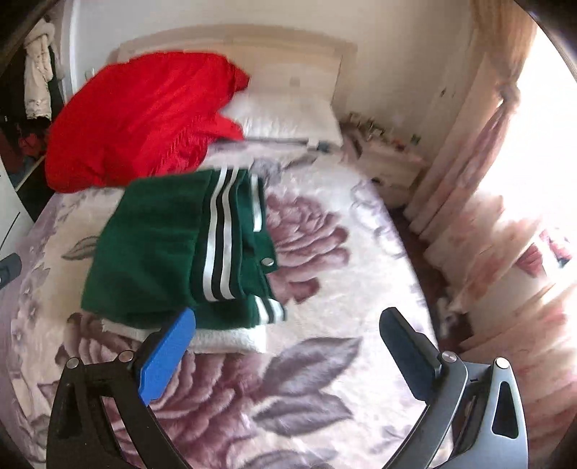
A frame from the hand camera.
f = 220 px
Question: Check whether the camera can see a green striped garment.
Answer: Yes

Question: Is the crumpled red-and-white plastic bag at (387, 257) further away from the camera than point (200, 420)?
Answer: I don't see any crumpled red-and-white plastic bag in this image.

Question: As seen in the photo, which lies farther from the camera: the red garment at (144, 115) or point (360, 346)?
Answer: The red garment at (144, 115)

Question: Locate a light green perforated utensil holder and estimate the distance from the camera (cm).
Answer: This image doesn't seem to have a light green perforated utensil holder in it.

